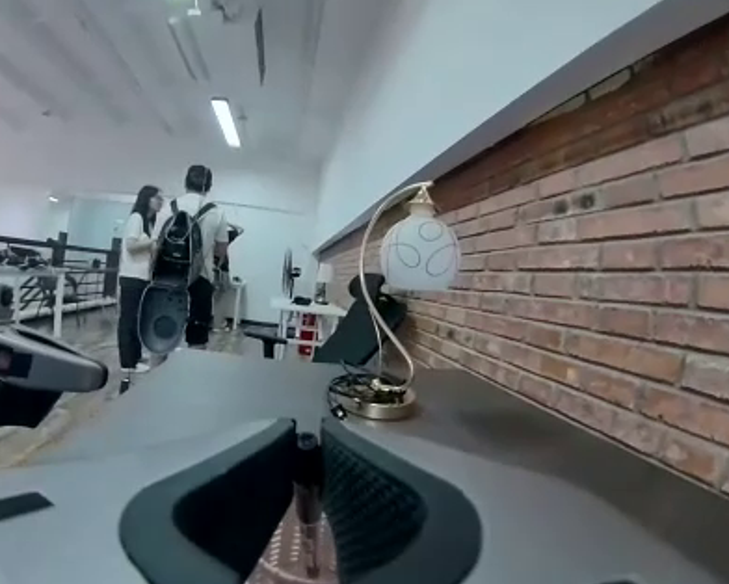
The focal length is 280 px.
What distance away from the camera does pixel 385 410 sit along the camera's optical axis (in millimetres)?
472

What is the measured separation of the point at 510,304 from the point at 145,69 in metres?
4.545

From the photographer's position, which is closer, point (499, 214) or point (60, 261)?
point (499, 214)

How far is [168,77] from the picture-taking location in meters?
2.550

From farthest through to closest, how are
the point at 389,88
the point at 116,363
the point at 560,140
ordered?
the point at 116,363 > the point at 389,88 > the point at 560,140

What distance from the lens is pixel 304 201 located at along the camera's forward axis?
4892 millimetres

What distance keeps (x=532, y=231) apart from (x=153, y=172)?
5.742 metres

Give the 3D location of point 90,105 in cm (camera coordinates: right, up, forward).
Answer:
(-439.6, 314.5, 271.8)

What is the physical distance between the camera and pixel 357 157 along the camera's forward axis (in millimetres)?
2112

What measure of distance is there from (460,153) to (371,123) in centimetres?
123.7

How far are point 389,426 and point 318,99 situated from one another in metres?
3.692

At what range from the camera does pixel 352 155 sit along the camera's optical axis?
2.334m

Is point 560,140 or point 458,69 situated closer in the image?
point 560,140

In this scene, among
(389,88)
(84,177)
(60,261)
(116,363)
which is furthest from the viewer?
(84,177)

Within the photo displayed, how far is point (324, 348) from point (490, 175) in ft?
3.736

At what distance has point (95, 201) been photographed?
140.64 inches

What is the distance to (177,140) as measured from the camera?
4016mm

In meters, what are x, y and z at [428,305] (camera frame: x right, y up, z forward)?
(0.265, -0.058, 1.165)

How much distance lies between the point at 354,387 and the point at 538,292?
1.631ft

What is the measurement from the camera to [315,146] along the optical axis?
4.284 meters

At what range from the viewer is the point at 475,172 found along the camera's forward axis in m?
0.928

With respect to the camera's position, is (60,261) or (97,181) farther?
(97,181)

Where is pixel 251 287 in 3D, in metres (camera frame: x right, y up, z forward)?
(-2.048, 0.079, 4.845)
